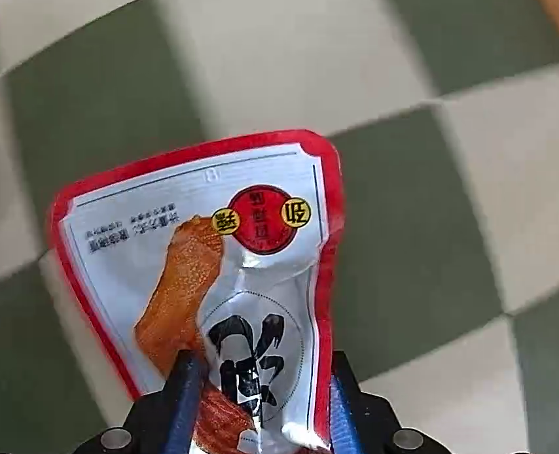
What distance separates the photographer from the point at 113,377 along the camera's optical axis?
11.7 cm

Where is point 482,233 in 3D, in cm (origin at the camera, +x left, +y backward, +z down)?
(-6.7, -12.3, 0.1)

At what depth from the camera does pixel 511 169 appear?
0.12m

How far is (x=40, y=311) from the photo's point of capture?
116 mm

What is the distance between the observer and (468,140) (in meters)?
0.12

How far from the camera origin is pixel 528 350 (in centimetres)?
12.1

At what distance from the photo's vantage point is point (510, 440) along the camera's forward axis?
120 mm

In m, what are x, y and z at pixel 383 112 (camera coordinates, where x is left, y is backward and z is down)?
(-0.033, -0.123, -0.037)

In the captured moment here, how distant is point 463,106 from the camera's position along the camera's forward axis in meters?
0.12

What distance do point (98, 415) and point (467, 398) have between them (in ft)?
0.41

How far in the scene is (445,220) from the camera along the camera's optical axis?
0.12 m

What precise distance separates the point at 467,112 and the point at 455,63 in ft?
0.06

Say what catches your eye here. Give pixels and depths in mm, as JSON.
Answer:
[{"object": "red-and-white snack packet", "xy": [224, 313], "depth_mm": 113}]

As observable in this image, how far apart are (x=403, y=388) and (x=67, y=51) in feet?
0.53

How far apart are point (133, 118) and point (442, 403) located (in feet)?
0.45
